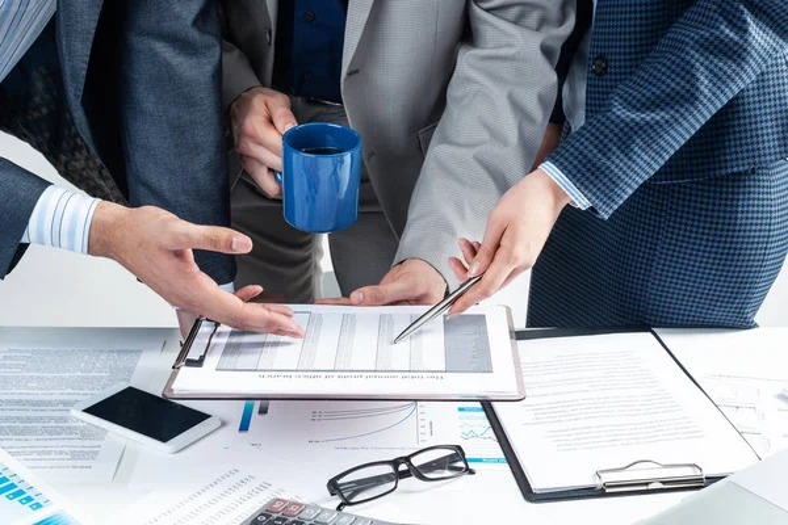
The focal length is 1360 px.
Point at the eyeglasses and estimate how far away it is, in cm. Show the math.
Position in the image: (392, 474)
Edges: (328, 492), (464, 457)
Apparent size = √((464 − 328)² + (492 − 457)²) = 140 px
Physical size ≈ 12.0 cm
Depth = focal length × physical size / apparent size = 1360 × 12.0 / 140 = 116.6 cm
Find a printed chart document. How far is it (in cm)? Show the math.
Position in the image: (356, 358)
Edges: (175, 372), (516, 353)
Apparent size = √((516 − 175)² + (372 − 353)²) = 342 px
Physical size ≈ 30.2 cm
Depth = focal length × physical size / apparent size = 1360 × 30.2 / 342 = 120.1 cm
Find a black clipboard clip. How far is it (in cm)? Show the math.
Position in the image: (650, 482)
Edges: (595, 478), (704, 475)
Apparent size = √((704 − 595)² + (478 − 475)²) = 109 px
Physical size ≈ 9.2 cm
Depth = focal length × physical size / apparent size = 1360 × 9.2 / 109 = 114.8 cm
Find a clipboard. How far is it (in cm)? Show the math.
Position in the image: (201, 349)
Edges: (172, 368), (522, 383)
Apparent size = √((522 − 172)² + (383 − 368)²) = 350 px
Physical size ≈ 31.0 cm
Depth = focal length × physical size / apparent size = 1360 × 31.0 / 350 = 120.5 cm
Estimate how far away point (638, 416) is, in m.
1.226
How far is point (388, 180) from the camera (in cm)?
158.3
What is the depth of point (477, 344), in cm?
122.8
